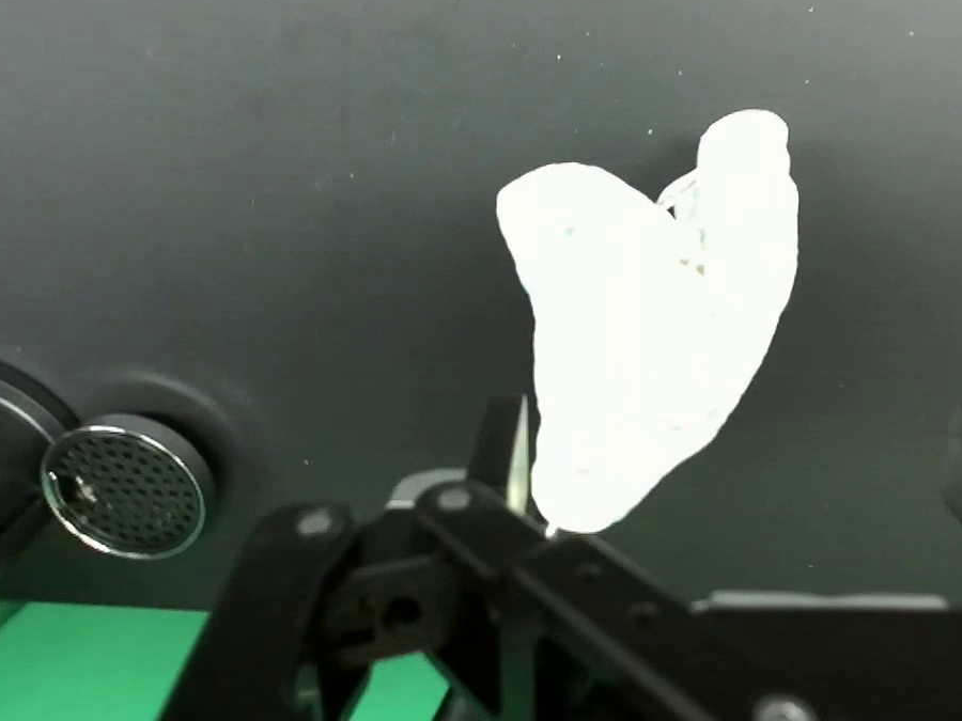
[request] Estimate the perforated cup's real width, not how big it looks in the image.
[reply] 9.3 cm.
